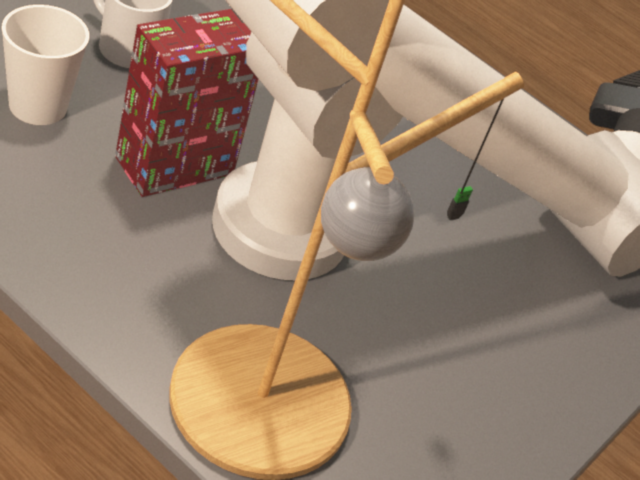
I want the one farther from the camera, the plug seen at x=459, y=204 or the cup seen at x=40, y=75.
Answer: The cup, by depth.
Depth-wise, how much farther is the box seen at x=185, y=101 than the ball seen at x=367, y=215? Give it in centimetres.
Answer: 39.9 centimeters farther.
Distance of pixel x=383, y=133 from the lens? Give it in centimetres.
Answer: 107.8 centimeters from the camera.
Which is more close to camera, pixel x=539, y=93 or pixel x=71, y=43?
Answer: Pixel x=71, y=43, I think.
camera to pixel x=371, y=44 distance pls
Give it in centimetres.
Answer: Roughly 97.7 centimeters from the viewpoint.
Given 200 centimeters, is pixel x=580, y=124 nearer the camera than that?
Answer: No
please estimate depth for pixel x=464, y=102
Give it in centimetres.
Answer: Estimated at 88.5 centimeters.
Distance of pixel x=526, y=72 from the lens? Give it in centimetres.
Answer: Roughly 276.9 centimeters from the viewpoint.
